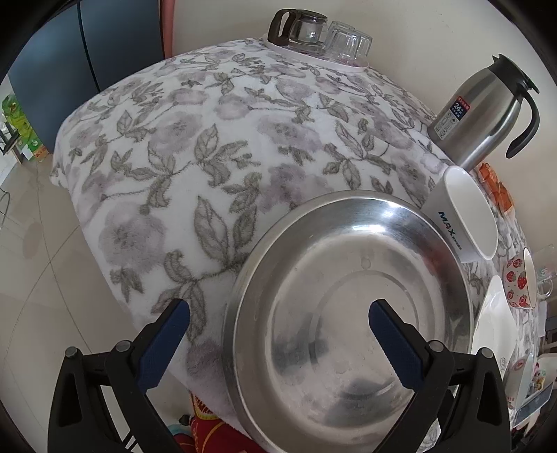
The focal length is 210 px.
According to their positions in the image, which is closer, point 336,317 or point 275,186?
point 336,317

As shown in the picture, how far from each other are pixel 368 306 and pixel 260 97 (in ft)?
0.904

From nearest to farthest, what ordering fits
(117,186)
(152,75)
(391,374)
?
(391,374) → (117,186) → (152,75)

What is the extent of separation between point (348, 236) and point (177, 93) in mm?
293

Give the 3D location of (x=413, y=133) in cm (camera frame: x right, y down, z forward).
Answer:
(23.3, -18.3, 28.0)

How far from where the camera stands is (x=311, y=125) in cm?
23.1

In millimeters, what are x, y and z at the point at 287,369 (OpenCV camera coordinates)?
(7, 93, 134)

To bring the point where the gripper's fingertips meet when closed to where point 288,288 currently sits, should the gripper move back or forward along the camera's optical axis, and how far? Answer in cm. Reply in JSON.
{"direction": "forward", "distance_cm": 2.7}

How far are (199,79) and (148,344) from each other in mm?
348

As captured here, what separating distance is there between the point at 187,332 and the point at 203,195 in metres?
0.112

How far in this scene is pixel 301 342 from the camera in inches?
5.64

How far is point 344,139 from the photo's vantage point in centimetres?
23.2

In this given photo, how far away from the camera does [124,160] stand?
0.175 metres

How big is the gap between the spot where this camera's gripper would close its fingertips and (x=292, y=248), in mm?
40

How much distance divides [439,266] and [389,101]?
340mm

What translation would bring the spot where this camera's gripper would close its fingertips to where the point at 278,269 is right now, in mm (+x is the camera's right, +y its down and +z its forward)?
(1, -13, 26)

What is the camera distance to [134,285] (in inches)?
5.37

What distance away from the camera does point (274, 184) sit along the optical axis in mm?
189

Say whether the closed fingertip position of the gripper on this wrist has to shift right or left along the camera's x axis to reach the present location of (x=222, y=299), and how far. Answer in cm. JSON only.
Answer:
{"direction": "left", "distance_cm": 3.9}

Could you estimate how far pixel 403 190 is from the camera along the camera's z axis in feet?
0.721

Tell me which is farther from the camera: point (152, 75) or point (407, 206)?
point (152, 75)

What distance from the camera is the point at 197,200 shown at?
0.563ft

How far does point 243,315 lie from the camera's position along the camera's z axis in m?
0.120

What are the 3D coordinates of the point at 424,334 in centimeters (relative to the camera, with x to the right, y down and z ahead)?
(14.4, 9.3, 15.8)

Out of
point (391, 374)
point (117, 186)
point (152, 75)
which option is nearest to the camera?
point (391, 374)

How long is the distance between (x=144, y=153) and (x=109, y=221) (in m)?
0.082

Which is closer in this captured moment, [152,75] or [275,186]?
[275,186]
